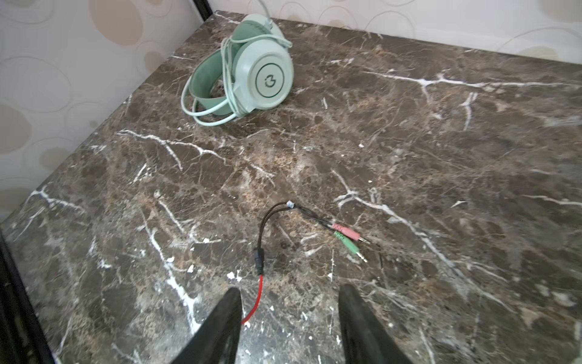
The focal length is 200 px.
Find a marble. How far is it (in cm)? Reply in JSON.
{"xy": [423, 140], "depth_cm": 29.0}
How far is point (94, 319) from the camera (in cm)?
28.7
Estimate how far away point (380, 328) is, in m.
0.068
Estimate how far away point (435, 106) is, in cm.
30.8
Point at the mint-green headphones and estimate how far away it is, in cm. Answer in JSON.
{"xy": [251, 57], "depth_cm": 30.4}
